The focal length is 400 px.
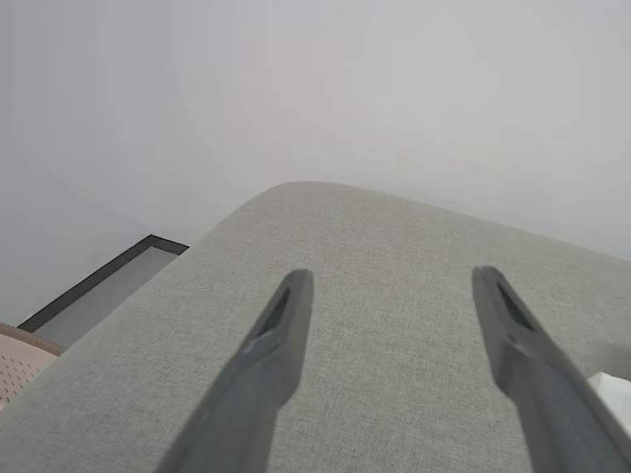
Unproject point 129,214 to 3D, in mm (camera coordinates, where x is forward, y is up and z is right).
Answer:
(852, 44, -353)

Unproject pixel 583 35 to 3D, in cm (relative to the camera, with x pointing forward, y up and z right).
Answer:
(44.2, 25.5, 33.4)

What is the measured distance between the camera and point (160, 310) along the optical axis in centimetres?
32.1

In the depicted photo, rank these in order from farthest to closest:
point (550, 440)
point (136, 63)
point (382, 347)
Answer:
point (136, 63) > point (382, 347) > point (550, 440)

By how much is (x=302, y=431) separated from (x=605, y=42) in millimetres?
550

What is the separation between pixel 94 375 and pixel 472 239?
32.9 cm

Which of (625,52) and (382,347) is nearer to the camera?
(382,347)

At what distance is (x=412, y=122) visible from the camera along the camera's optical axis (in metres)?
0.582

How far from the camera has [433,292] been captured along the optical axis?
32.9 centimetres

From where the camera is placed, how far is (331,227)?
412 millimetres

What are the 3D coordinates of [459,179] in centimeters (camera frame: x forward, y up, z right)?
(59.6, 8.9, 22.2)

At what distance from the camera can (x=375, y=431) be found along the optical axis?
0.237 m

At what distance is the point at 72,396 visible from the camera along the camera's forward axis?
0.876 ft

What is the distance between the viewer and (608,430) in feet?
0.184

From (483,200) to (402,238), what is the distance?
0.272 m

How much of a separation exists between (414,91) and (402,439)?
47.1cm

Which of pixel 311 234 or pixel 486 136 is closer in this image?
pixel 311 234

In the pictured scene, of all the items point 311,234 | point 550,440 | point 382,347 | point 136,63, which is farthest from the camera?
point 136,63

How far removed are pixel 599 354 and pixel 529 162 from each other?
1.157 feet

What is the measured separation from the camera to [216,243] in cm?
39.2

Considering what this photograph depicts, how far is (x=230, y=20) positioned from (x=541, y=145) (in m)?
0.496

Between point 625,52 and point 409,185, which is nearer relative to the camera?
point 625,52

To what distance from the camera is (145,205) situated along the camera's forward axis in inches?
34.37
